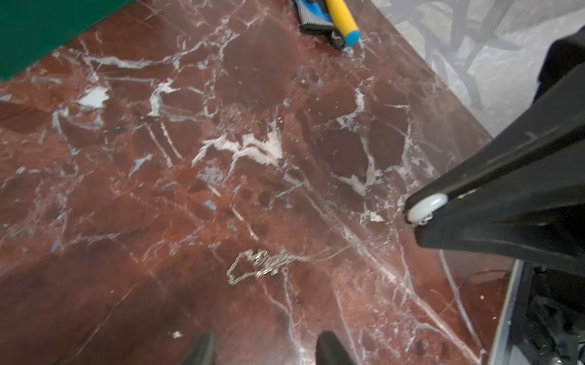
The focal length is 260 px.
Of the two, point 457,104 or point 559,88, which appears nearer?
point 559,88

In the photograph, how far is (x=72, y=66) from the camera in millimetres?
175

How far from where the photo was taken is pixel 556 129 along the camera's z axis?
0.333 feet

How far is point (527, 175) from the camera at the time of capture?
3.90 inches

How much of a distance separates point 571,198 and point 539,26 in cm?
57.4

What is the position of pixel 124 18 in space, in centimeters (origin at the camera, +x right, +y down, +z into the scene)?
(-14.7, -13.4, 22.1)

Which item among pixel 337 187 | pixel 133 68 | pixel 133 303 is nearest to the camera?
pixel 133 303

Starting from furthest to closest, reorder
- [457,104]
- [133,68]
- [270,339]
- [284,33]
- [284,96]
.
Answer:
[457,104] > [284,33] > [284,96] > [133,68] > [270,339]

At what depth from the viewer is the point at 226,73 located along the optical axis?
0.830 feet

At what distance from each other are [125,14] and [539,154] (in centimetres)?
29.4

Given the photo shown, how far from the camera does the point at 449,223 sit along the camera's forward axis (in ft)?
0.352

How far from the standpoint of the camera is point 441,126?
437mm

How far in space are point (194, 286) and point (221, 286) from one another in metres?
0.017

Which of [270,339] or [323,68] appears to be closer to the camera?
[270,339]

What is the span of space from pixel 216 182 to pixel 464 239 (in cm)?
14.8

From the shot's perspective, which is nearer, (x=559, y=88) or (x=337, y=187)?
(x=559, y=88)

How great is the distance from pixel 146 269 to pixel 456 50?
663 millimetres

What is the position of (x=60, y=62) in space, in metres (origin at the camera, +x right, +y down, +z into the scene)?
(-0.164, -0.079, 0.172)

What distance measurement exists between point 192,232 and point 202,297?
39mm

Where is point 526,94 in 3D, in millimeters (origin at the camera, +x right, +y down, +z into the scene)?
(419, -148, 537)

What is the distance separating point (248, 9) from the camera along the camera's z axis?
1.071 feet

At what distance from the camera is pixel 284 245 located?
0.194m

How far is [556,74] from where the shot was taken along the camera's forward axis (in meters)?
0.127
